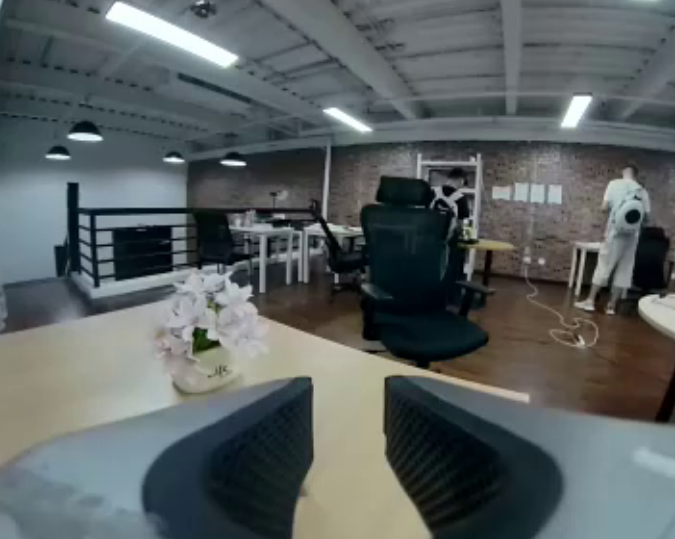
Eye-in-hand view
Question: depth of the point at <154, 195>
[A] 7.2 m
[B] 3.2 m
[C] 4.8 m
[D] 2.2 m
Answer: C

Question: Let me know the depth of the point at <133, 301>.
[A] 0.9 m
[B] 4.7 m
[C] 1.5 m
[D] 2.7 m
Answer: D

Question: From the camera's point of view, how much farther is the point at <122, 297> than the point at <543, 347>?
[A] 1.0 m
[B] 0.6 m
Answer: B

Question: Please tell me the depth of the point at <372, 41> as seen from the camera.
[A] 1.7 m
[B] 2.5 m
[C] 1.2 m
[D] 0.8 m
Answer: B

Question: What distance is the point at <172, 114> from the camera at?
[A] 4.0 m
[B] 18.8 m
[C] 11.3 m
[D] 6.7 m
Answer: A

Question: Could you estimate how far the point at <581, 341> is from the camera?
[A] 2.2 m
[B] 3.3 m
Answer: A

Question: Judging from the image, how far is the point at <581, 341> from the point at <122, 297>?
[A] 4.5 m
[B] 3.2 m
[C] 2.3 m
Answer: A

